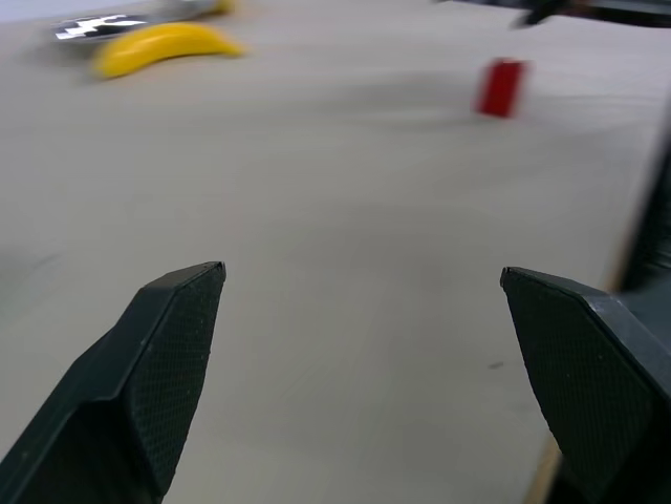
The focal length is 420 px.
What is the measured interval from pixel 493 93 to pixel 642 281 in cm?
20.8

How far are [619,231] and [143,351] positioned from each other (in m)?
0.252

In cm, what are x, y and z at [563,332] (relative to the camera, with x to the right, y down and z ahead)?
(4.2, 1.5, 7.6)

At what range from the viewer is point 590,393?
68 mm

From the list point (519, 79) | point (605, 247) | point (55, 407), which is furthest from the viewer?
point (519, 79)

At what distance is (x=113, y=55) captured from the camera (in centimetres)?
42.6

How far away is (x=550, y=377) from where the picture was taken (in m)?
0.079

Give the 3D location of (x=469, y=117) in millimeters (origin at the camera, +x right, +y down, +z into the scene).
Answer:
(112, -114, 343)

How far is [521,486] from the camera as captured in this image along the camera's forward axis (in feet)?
0.380

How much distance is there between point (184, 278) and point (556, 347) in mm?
74

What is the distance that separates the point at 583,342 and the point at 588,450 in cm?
1.8

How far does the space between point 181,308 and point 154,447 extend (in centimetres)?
2.3

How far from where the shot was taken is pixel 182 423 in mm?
73

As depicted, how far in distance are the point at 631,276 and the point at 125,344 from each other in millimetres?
224

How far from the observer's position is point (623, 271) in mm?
202

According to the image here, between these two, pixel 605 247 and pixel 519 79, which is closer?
pixel 605 247

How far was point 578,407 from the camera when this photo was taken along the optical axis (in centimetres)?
7.1

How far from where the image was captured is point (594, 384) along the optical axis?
67mm

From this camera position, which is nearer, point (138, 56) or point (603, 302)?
point (603, 302)

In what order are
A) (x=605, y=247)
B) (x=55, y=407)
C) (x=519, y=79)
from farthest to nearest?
(x=519, y=79) → (x=605, y=247) → (x=55, y=407)

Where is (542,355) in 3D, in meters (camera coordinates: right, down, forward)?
(0.042, 0.021, 0.083)

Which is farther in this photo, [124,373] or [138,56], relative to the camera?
[138,56]

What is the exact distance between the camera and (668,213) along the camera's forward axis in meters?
0.241
